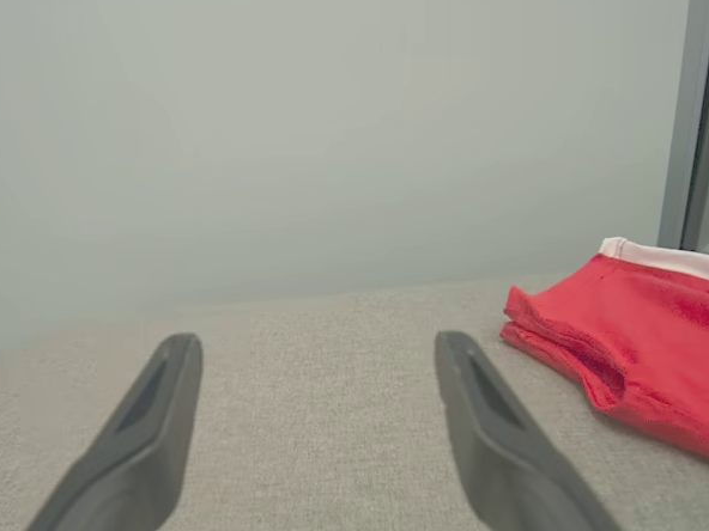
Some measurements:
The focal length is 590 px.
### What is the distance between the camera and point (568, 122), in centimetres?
about 64.6 cm

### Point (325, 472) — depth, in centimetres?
about 26.3 cm

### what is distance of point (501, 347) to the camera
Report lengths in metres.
about 0.340 m

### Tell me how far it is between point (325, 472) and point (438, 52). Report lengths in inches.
about 18.8 in

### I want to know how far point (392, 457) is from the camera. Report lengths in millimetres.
about 266 mm

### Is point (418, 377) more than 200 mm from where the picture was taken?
yes

